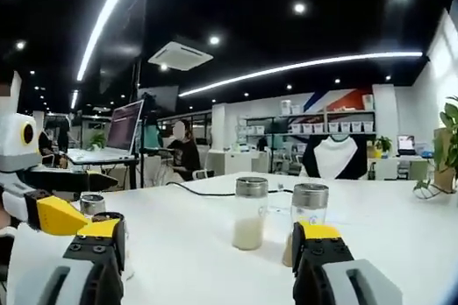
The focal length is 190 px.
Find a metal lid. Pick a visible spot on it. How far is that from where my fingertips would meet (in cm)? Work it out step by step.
Where the fingertips would meet: at (223, 216), depth ≈ 12.8 cm
Metal lid: at (250, 187), depth ≈ 27.5 cm
Forward = object depth - fingertip depth = 27.5 - 12.8 = 14.7 cm
Right of the fingertips ≈ 5.4 cm
Down from the fingertips ≈ 1.6 cm
Straight-line distance = √(forward² + right² + down²) = √(14.7² + 5.4² + 1.6²) = 15.7 cm
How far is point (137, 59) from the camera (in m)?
0.64
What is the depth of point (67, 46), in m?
2.44
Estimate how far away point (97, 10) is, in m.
1.79
